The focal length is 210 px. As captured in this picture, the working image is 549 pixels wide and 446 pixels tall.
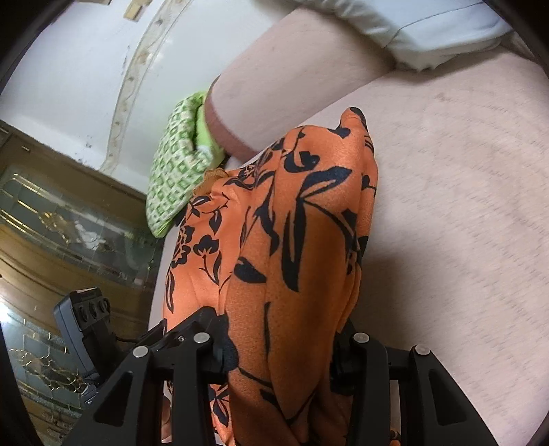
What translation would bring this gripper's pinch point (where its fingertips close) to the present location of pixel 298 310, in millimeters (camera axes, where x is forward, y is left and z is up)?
(-65, -5, 15)

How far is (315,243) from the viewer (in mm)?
67

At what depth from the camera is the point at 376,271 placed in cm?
18.4

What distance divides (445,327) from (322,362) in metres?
0.130

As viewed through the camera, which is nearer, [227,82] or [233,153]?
[227,82]

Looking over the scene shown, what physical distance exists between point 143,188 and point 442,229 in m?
1.460

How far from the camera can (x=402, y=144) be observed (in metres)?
0.206

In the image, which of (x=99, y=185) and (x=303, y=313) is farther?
(x=99, y=185)

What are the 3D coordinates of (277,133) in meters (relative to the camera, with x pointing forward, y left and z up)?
(0.470, 0.002, 0.261)

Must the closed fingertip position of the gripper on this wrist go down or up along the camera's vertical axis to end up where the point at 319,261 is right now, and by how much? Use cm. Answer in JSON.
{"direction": "up", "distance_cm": 3.0}

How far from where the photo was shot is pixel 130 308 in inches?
37.12

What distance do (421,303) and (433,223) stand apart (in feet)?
0.239

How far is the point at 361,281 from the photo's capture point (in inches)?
7.55

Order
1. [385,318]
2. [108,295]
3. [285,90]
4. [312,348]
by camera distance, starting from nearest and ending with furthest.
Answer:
[312,348] < [385,318] < [285,90] < [108,295]

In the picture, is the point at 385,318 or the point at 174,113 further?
the point at 174,113

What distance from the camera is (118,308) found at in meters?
0.890

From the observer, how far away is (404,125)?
209mm

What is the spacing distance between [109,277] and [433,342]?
1328 mm

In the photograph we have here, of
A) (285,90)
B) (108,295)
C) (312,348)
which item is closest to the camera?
(312,348)

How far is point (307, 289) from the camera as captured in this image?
0.065 metres

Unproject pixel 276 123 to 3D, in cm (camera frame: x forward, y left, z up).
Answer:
(44.6, 0.3, 27.9)

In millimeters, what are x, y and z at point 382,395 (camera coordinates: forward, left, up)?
(46, -32, -47)

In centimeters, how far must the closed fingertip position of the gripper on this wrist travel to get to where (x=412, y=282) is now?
11.7

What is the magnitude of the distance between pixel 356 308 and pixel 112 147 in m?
1.403

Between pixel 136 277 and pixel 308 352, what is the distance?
1289mm

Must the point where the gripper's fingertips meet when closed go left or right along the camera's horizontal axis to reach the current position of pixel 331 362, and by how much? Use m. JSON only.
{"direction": "right", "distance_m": 0.019}

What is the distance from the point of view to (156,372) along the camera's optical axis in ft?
0.200
